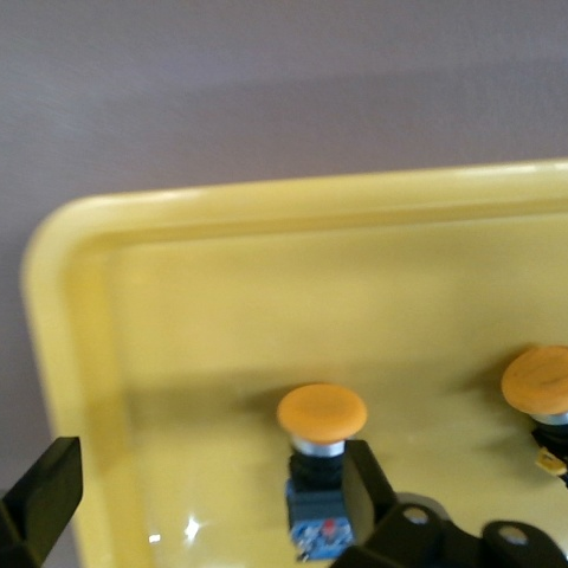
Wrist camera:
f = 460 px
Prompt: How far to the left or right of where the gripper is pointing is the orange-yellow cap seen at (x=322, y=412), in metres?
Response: 0.044 metres to the right to line up with the orange-yellow cap seen at (x=322, y=412).

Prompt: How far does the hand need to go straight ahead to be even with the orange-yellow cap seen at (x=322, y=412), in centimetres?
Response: Roughly 4.0 centimetres.

